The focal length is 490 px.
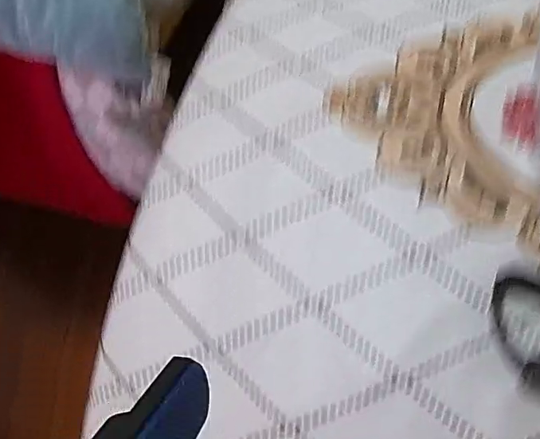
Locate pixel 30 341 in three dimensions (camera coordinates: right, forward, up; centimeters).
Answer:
(-50.3, 89.5, -23.7)

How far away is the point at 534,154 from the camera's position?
0.25 metres

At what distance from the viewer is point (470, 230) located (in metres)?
0.25

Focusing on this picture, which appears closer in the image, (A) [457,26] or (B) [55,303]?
(A) [457,26]

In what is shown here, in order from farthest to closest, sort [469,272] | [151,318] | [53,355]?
1. [53,355]
2. [151,318]
3. [469,272]

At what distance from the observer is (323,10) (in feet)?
1.20

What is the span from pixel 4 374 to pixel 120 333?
0.80 meters

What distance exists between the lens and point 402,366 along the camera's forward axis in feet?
0.76

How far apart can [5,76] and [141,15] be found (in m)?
0.19

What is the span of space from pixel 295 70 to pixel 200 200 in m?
0.12

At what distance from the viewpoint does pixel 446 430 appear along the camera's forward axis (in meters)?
0.21

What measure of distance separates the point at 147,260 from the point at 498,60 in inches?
10.50

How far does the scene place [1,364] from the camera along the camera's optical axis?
89.6 centimetres

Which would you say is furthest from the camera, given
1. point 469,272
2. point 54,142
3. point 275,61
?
point 54,142

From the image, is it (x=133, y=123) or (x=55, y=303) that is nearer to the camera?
(x=133, y=123)

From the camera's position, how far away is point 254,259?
0.28 metres

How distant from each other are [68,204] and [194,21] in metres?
0.64

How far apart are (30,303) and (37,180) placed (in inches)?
15.36

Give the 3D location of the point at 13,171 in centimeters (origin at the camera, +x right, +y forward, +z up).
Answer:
(-39.6, 66.9, 6.9)

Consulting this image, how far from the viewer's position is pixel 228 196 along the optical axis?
1.019ft

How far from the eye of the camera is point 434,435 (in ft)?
0.69

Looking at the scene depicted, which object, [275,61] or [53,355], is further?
[53,355]

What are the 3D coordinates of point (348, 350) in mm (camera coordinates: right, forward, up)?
(39, 243, -68)
